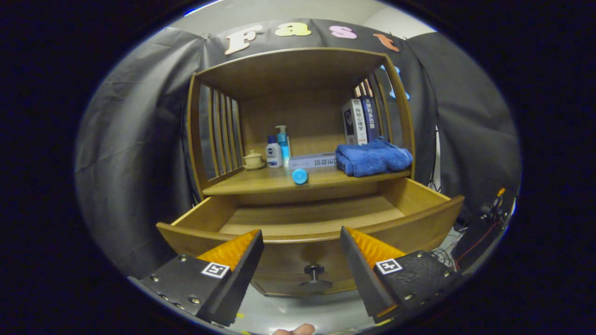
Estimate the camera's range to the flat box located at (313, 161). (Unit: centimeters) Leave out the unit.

50.9

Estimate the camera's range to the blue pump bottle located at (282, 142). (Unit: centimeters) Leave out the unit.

57.6

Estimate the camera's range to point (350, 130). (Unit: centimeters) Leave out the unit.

56.3

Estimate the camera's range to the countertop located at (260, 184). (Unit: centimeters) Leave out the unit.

35.5

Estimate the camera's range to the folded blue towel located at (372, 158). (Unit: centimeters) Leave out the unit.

30.9

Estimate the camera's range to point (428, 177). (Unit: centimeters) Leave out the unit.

83.7

